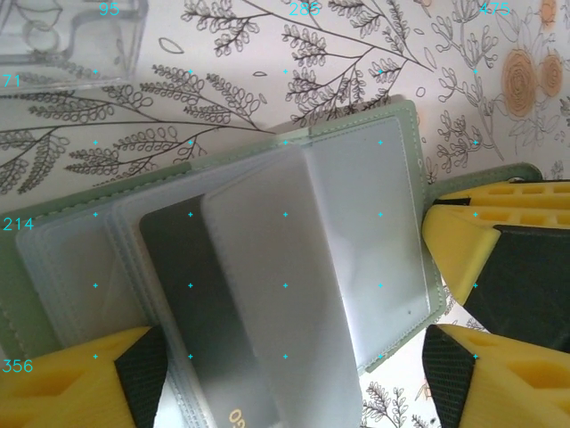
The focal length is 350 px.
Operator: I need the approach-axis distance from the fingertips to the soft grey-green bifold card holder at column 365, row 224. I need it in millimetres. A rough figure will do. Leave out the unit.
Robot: 56
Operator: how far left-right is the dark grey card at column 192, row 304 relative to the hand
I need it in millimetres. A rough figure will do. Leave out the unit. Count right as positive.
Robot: -28
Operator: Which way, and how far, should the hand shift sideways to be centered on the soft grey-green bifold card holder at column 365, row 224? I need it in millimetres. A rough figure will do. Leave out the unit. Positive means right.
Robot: 30
